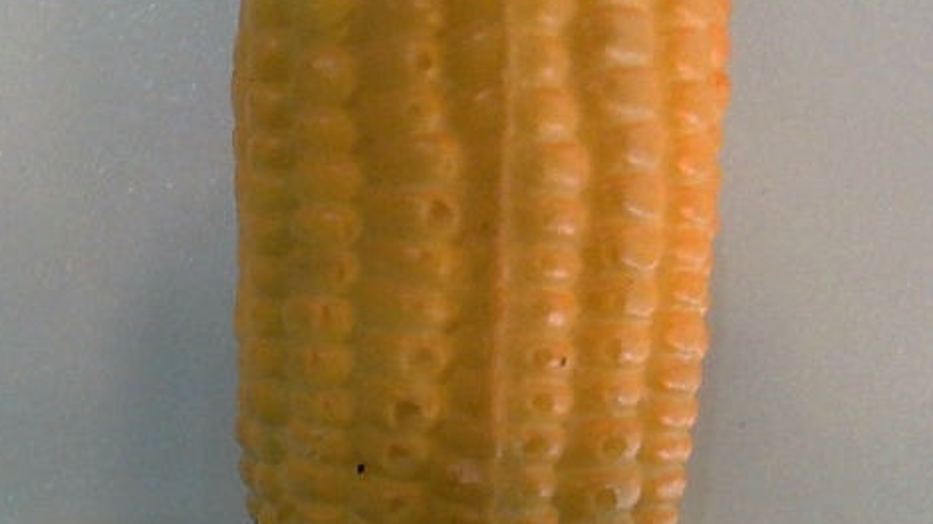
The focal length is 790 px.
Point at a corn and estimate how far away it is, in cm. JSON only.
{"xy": [481, 259], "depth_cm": 6.4}
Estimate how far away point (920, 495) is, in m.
0.116
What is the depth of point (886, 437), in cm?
11.5
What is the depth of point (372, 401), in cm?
6.6
